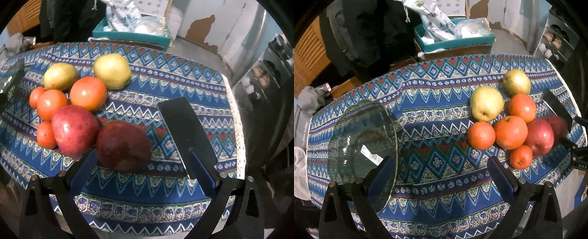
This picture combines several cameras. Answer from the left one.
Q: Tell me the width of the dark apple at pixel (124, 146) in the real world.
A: about 6.8 cm
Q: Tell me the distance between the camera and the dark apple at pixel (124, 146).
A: about 12.2 cm
